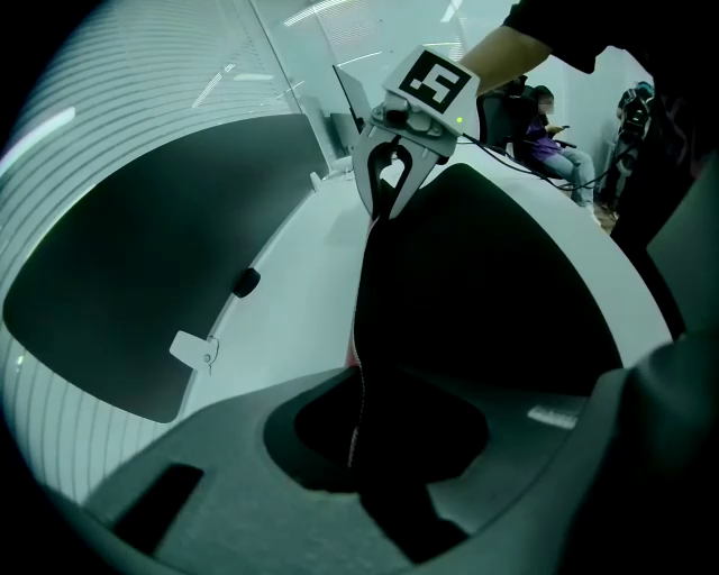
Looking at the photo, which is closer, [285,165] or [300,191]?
[285,165]

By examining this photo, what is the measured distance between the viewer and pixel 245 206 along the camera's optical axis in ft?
0.82

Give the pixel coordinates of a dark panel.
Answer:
[111, 258]

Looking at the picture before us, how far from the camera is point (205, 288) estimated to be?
184 mm

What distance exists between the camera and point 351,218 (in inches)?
11.38

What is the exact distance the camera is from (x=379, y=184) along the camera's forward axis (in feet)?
0.62

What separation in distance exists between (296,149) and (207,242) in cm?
37.6

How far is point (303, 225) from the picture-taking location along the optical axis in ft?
1.09

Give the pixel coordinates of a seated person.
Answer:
(552,124)

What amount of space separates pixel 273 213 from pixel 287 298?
22.6 cm

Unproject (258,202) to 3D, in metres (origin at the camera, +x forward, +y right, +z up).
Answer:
(0.280, -0.203, 0.162)

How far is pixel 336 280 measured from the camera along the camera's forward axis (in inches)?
7.78

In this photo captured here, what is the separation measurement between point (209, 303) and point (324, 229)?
0.715 ft

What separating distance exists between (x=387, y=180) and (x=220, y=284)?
0.41 metres

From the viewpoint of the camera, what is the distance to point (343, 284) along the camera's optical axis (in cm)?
19.0

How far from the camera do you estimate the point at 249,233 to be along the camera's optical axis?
0.864ft

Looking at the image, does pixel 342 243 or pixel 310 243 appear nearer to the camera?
pixel 342 243

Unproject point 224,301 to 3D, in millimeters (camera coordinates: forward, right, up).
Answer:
(213, -210, -24)

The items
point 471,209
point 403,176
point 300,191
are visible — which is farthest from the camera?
point 300,191
